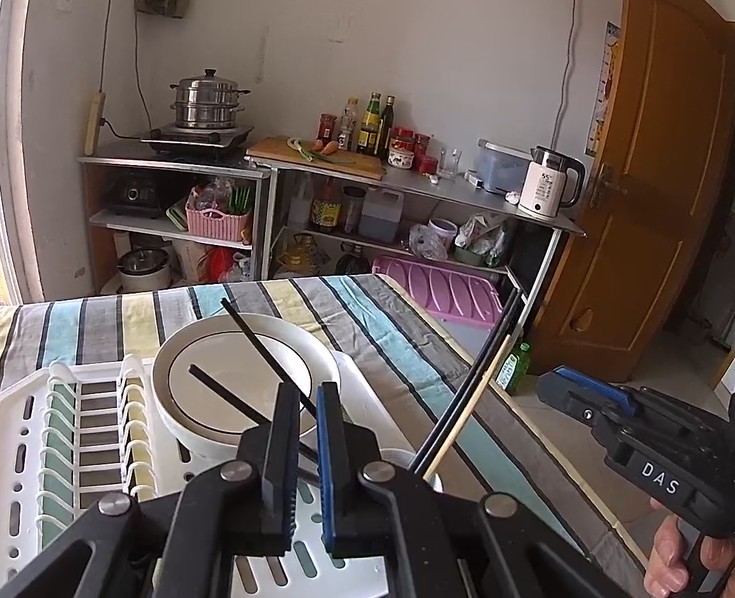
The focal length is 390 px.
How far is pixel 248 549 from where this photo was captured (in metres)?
0.064

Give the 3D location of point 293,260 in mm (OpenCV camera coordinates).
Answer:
(-293, -153, 1544)

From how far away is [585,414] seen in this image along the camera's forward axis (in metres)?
0.178

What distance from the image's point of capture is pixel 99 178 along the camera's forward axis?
1.192 metres

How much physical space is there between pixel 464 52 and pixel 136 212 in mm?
1474

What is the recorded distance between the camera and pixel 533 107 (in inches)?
57.82

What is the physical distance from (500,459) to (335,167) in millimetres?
1013

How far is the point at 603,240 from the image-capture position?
1385 millimetres

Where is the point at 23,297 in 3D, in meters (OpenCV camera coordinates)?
(-1.212, -0.002, 1.004)

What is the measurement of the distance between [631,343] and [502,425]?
1739 millimetres

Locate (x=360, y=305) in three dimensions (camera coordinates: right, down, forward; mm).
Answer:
(-11, 9, 577)

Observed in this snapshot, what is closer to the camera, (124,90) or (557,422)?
(124,90)

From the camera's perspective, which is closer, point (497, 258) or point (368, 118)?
point (368, 118)

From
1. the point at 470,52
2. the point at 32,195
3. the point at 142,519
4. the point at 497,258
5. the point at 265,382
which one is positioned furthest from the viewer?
the point at 497,258

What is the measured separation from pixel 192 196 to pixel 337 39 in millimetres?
863

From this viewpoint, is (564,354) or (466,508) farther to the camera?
(564,354)

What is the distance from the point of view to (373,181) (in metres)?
1.180

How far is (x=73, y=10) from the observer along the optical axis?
28.81 inches

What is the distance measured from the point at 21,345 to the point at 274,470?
18.28 inches

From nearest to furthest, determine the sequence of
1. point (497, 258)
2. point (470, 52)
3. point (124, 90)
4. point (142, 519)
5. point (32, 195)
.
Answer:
point (142, 519) < point (32, 195) < point (124, 90) < point (470, 52) < point (497, 258)

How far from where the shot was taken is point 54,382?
29.0 cm

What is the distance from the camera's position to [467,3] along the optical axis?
1248mm

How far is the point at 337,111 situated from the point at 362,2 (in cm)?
49.4
